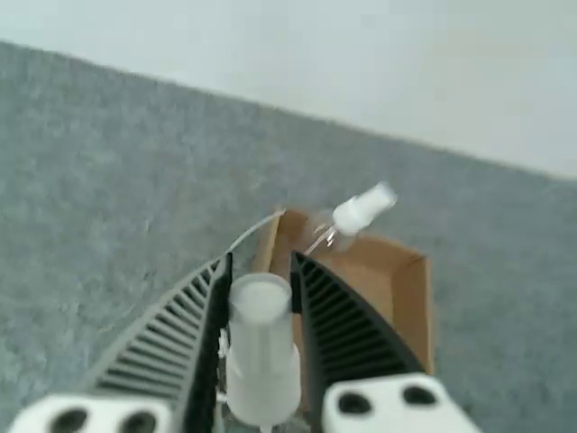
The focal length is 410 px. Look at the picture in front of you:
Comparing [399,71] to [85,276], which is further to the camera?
[399,71]

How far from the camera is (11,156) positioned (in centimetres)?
40.4

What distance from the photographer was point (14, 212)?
14.74 inches

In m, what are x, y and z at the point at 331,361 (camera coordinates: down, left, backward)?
(0.031, -0.009, -0.089)

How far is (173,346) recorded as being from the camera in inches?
3.62

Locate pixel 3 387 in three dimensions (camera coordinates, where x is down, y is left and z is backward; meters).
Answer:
(0.126, 0.214, -0.303)

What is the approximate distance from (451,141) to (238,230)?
37.8 cm

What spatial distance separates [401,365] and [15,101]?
50.1 centimetres

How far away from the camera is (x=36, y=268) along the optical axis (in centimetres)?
35.4

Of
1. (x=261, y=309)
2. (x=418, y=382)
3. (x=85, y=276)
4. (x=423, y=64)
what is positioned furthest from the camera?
(x=423, y=64)

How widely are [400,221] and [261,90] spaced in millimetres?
257

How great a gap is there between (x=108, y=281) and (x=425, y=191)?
1.377 ft

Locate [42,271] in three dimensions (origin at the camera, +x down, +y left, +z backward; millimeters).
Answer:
(45, 213, -354)

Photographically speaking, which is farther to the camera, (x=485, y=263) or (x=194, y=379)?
(x=485, y=263)

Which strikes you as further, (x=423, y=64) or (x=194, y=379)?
(x=423, y=64)

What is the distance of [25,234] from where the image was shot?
366mm

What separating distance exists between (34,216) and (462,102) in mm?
535

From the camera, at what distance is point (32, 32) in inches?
19.12

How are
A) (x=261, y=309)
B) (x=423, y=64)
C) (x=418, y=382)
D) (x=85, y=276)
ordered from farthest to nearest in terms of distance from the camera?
(x=423, y=64) > (x=85, y=276) > (x=261, y=309) > (x=418, y=382)

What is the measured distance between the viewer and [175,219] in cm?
42.6

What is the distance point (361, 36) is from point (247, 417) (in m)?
0.460

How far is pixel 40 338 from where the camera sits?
324 millimetres

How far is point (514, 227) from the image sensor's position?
22.36 inches
